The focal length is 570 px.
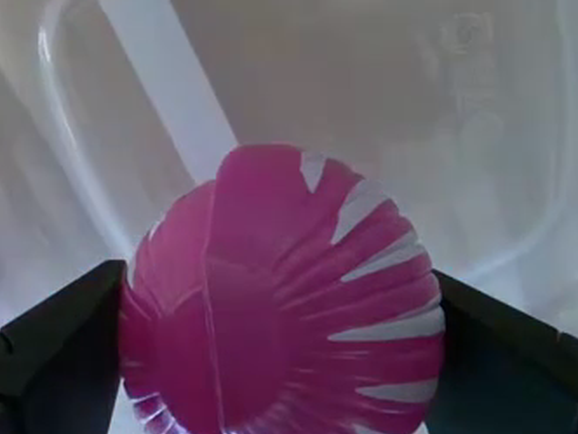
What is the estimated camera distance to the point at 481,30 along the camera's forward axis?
11.0 cm

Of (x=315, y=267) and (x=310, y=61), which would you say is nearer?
(x=315, y=267)

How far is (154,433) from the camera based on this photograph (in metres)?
0.086

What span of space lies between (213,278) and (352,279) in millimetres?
20

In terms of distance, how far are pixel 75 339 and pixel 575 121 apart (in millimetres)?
107

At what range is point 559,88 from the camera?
4.67 inches

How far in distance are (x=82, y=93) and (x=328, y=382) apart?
0.071m

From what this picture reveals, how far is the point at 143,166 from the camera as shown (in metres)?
0.117

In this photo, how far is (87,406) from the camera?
0.077 m

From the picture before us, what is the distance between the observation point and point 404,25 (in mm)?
108

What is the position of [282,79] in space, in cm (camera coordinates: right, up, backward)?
(-0.1, 2.7, -11.1)

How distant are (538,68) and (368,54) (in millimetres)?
34

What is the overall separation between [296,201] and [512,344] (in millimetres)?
34

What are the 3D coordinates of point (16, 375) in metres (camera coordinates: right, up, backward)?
(-0.030, -0.017, -0.059)

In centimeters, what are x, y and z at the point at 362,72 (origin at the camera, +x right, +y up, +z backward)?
(1.4, 2.8, -11.1)

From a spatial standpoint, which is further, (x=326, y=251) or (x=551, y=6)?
(x=551, y=6)

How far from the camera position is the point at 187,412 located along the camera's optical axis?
0.271ft

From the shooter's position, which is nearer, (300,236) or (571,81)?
(300,236)

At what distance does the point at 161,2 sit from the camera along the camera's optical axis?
101 mm

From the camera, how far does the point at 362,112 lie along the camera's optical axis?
0.116m
